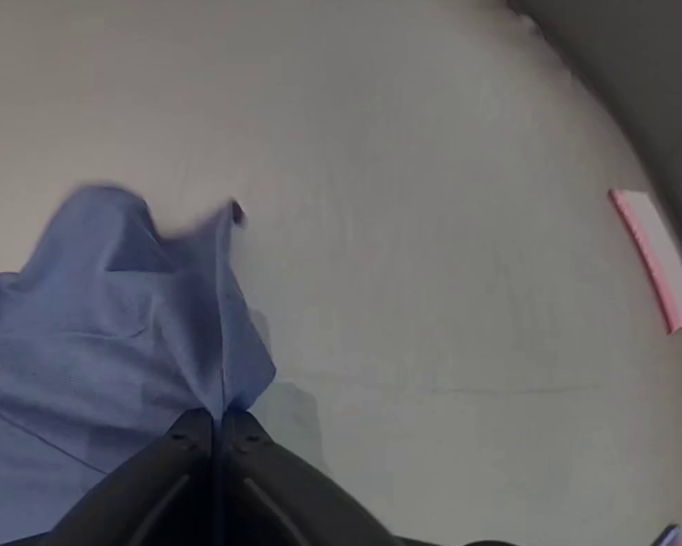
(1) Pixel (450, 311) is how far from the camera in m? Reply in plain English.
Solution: Pixel (450, 311) sits 0.302 meters from the camera.
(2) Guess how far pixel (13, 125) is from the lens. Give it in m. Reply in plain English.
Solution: The distance from the camera to pixel (13, 125) comes out to 0.241 meters.
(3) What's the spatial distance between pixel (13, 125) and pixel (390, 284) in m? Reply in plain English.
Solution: The segment joining pixel (13, 125) and pixel (390, 284) has a length of 0.346 meters.
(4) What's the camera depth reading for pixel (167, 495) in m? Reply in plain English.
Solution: The z-distance from the camera to pixel (167, 495) is 0.069 meters.
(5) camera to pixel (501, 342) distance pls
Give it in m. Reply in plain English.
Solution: The estimated depth of pixel (501, 342) from the camera is 0.308 meters.
